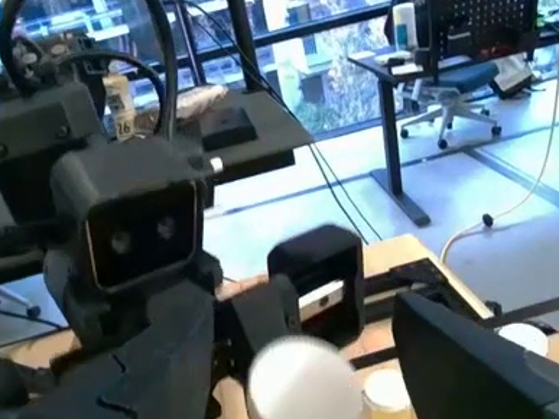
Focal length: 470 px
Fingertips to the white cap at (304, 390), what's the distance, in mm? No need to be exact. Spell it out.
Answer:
Eighteen millimetres.
